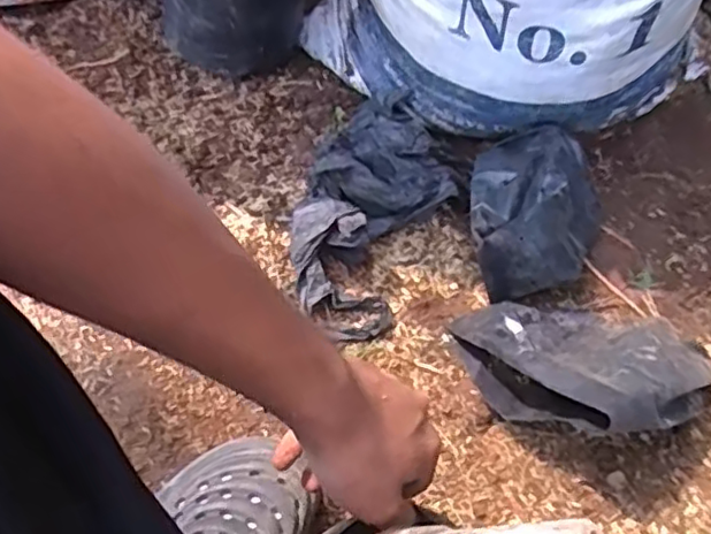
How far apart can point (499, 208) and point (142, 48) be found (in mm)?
422

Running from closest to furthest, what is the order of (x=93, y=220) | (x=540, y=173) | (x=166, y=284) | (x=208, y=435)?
(x=93, y=220), (x=166, y=284), (x=208, y=435), (x=540, y=173)

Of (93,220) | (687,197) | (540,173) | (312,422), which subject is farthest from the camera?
(687,197)

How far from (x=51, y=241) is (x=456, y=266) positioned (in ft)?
1.72

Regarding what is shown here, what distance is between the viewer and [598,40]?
62.5 cm

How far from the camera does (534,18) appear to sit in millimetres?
609

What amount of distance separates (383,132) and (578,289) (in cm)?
26.6

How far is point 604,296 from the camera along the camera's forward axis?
0.72 metres

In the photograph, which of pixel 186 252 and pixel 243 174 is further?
pixel 243 174

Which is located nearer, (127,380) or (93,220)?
(93,220)

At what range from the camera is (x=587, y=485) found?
1.870 feet

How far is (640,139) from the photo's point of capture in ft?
2.64

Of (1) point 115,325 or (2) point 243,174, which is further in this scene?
(2) point 243,174

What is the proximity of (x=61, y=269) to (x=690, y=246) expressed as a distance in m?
0.69

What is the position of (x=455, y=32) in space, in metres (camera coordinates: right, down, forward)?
(0.092, -0.216, 0.643)

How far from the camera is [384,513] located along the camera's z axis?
1.241 feet

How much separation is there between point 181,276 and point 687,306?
62.7cm

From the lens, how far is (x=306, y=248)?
0.66 m

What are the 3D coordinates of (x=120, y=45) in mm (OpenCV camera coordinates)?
(-257, -242, 760)

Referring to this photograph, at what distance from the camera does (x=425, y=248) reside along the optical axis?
0.72 m

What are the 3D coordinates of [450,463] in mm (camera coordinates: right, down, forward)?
(82, 170, 602)

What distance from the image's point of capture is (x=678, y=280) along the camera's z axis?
0.74 metres

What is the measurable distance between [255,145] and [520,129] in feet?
0.91
